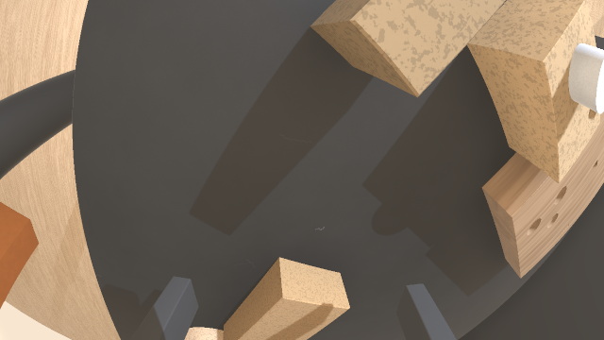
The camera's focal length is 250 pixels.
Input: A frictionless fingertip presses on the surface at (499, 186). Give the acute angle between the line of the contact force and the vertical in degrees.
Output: 90
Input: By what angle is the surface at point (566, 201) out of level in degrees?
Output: 1
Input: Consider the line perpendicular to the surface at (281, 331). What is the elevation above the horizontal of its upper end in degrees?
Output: 90
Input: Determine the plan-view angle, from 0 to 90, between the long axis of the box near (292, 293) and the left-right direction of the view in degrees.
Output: 59
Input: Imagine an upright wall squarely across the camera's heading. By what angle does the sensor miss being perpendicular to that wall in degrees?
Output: 31
